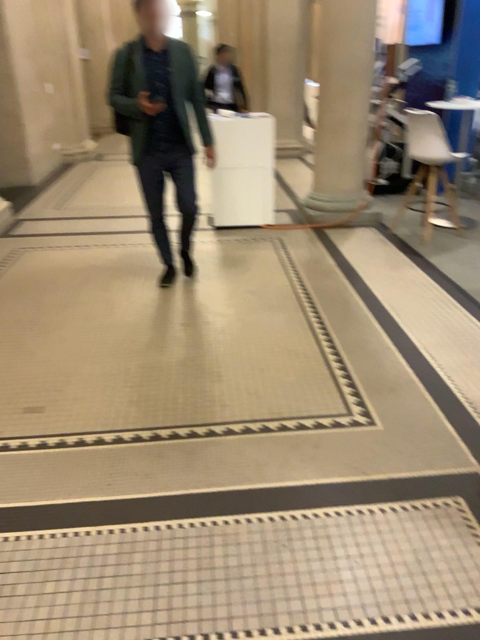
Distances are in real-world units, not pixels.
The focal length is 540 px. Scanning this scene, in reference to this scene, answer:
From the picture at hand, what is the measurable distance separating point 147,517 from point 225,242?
3.25 metres

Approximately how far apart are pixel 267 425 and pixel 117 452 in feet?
2.16

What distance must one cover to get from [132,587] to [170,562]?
14cm

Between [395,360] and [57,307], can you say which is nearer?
[395,360]

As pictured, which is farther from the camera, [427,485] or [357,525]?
[427,485]

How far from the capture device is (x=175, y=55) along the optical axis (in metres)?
3.45

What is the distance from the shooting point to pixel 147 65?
11.1ft

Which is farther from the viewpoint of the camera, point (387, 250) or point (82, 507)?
point (387, 250)

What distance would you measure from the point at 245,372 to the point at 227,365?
0.12 meters

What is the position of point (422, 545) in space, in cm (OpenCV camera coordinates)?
(60, 76, 178)

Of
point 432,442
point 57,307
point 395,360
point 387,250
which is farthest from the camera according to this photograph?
point 387,250

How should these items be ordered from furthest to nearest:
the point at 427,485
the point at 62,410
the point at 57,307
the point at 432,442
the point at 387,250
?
the point at 387,250 > the point at 57,307 > the point at 62,410 > the point at 432,442 > the point at 427,485

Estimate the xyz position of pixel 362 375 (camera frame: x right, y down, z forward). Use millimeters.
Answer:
(622, 291, 2740)

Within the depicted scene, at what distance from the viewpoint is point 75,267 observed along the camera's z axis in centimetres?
433

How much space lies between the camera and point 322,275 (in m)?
4.07

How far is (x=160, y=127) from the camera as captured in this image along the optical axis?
351 centimetres

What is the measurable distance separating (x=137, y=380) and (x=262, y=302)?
117 cm

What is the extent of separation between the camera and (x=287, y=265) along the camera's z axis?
428cm

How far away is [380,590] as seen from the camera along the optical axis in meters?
1.63

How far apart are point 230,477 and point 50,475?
2.35 feet

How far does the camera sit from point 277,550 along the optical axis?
178 cm

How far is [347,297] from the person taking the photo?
3.66m

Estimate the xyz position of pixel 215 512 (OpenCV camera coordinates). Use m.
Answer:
(-0.09, 0.70, 1.93)
